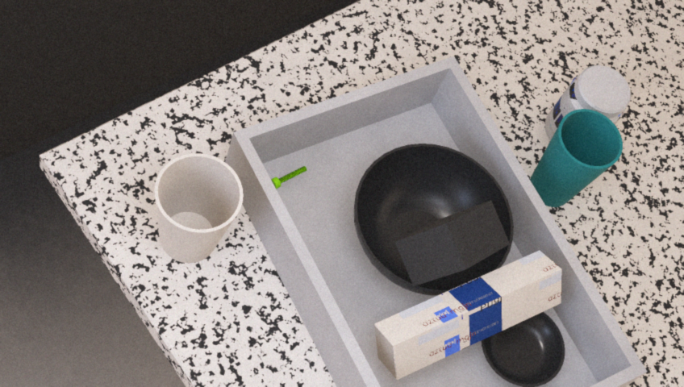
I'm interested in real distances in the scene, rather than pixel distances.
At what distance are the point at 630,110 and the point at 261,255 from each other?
0.479 m

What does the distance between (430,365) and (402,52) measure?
36.9 cm

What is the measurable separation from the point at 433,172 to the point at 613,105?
0.663 ft

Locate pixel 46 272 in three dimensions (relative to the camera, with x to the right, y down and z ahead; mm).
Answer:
(-470, 126, 1864)

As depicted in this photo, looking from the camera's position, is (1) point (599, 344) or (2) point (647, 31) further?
(2) point (647, 31)

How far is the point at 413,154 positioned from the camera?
1.206 metres

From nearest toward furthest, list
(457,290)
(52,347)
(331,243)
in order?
1. (457,290)
2. (331,243)
3. (52,347)

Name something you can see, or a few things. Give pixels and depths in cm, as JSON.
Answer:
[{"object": "cup", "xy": [585, 146], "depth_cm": 124.4}]

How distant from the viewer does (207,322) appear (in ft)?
3.704

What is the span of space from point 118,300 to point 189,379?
0.797 metres

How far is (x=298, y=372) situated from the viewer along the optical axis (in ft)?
3.697

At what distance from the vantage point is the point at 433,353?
1.100 metres

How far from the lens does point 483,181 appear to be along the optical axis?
3.962 feet

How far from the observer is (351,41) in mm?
1314

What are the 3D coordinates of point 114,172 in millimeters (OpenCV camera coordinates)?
(-228, -21, 1179)

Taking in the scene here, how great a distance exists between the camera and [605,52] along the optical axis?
4.552 feet

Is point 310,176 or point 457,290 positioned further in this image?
point 310,176

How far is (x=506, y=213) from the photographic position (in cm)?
118.9
